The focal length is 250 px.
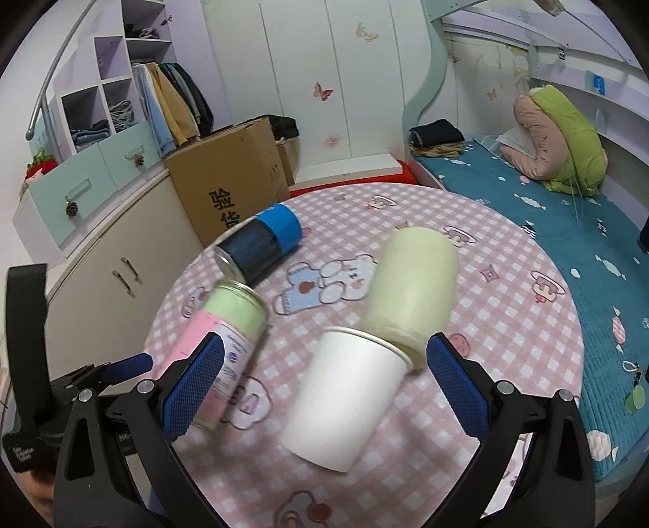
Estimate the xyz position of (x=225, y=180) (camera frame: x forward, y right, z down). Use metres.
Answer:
(0.943, -0.410, -0.350)

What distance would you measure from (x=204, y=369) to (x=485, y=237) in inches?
13.71

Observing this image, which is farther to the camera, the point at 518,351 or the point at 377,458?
the point at 518,351

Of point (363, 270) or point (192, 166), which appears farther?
point (192, 166)

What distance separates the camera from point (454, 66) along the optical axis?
107.7 centimetres

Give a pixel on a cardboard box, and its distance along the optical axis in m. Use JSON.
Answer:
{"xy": [231, 179], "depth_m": 0.944}

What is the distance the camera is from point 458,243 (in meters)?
0.296

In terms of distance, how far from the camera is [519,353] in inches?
6.51

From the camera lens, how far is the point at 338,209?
41.6 cm

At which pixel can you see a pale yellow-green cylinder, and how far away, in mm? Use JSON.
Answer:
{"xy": [411, 295], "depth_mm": 170}

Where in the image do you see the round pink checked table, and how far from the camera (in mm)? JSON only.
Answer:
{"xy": [506, 293], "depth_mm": 218}

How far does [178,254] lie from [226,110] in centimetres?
96.3

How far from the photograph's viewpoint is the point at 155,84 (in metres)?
0.775

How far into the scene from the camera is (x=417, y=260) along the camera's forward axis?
0.612 ft

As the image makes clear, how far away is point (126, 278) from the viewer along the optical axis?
66.6 cm

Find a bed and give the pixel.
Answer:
[567,228]

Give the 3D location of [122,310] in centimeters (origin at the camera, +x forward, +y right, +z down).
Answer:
(62.6, -67.2, 15.3)

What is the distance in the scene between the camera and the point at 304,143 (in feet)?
4.917

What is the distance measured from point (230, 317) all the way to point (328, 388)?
10.7cm

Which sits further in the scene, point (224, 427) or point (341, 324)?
point (341, 324)

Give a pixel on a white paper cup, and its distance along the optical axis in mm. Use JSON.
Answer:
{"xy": [344, 400], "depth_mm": 131}

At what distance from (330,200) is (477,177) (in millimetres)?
975
